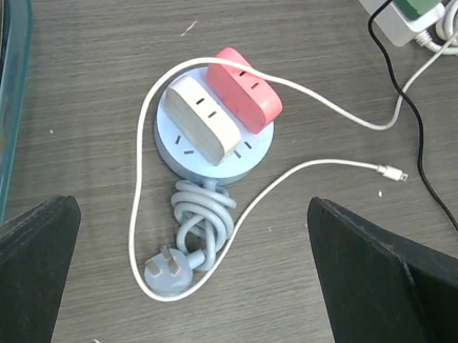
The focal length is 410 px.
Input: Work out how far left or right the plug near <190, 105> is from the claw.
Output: Just about 3 millimeters left.
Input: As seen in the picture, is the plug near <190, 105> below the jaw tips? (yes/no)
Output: No.
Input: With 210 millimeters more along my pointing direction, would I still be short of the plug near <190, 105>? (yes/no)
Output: No
